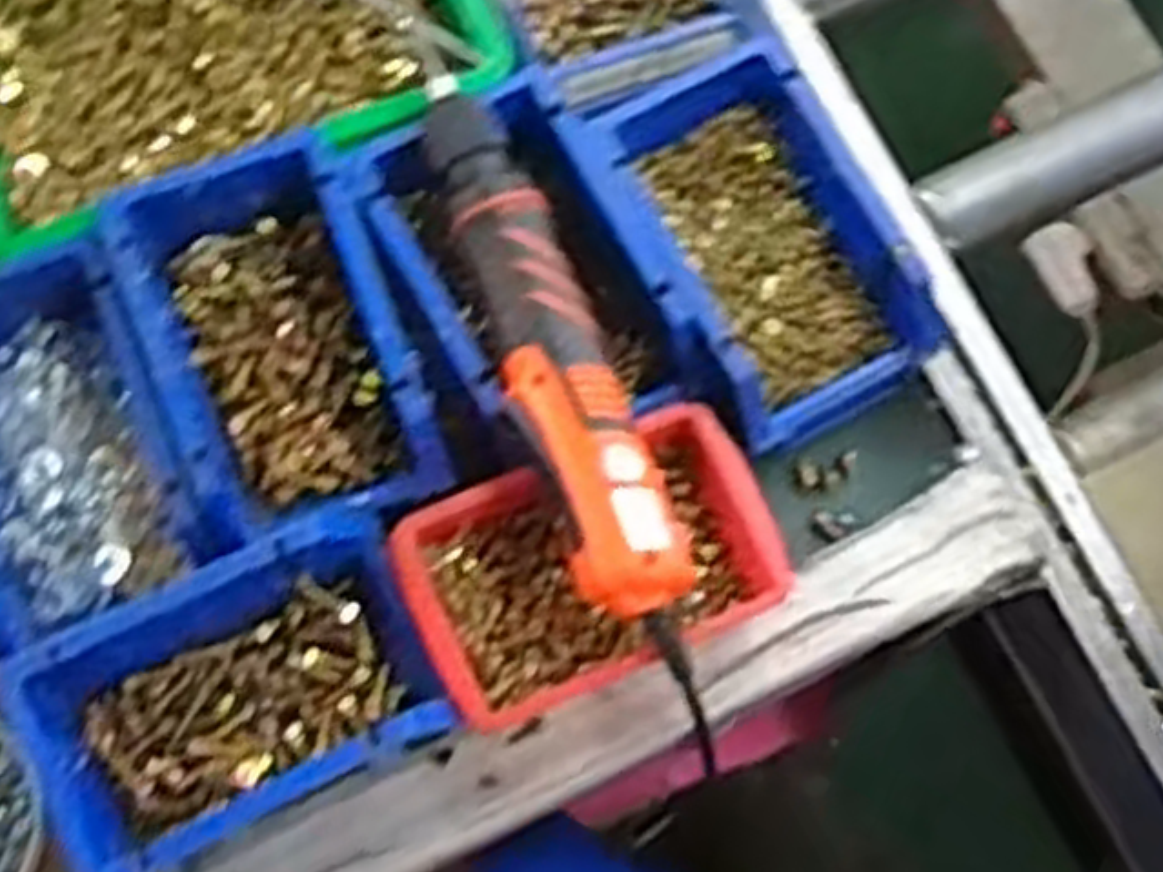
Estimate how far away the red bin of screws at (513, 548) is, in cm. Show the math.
Endpoints: (420, 643), (757, 481)
Physical size ≈ 16.2 cm
Size in pixels = sqrt((757 - 420)^2 + (643 - 481)^2) = 374 px
Focal length ≈ 1410 px
Distance from the camera = focal length * physical size / size in pixels = 1410 * 16.2 / 374 = 61.1 cm
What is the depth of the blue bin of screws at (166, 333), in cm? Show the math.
Endpoints: (241, 153), (388, 517)
Physical size ≈ 17.0 cm
Size in pixels = sqrt((388 - 241)^2 + (517 - 153)^2) = 393 px
Distance from the camera = focal length * physical size / size in pixels = 1410 * 17.0 / 393 = 61.0 cm
